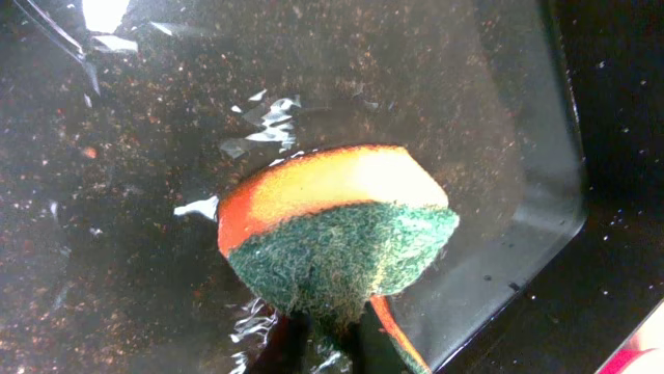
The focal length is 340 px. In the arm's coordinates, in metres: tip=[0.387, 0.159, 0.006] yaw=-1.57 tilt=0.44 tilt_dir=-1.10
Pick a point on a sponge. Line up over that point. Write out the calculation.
Sponge: pixel (339, 222)
Spot straight below the gripper: (312, 283)
Error right in the image ≈ -0.001 m
Error up in the image ≈ 0.028 m
Image right, in the arm's axes = (cos(yaw), sin(yaw)) = (cos(-1.57), sin(-1.57)) = (0.001, -1.000)
Image up, in the arm's axes = (-sin(yaw), cos(yaw)) = (1.000, 0.001)
Move = error right × image right + error up × image up = -0.001 × (0.001, -1.000) + 0.028 × (1.000, 0.001) = (0.028, 0.001) m
Target = tip + move = (0.387, 0.159) + (0.028, 0.001) = (0.415, 0.160) m
Length of the move = √(0.028² + 0.001²) = 0.028 m
Lined up to begin with (within 0.02 m)? 0.028 ≥ 0.02, so no
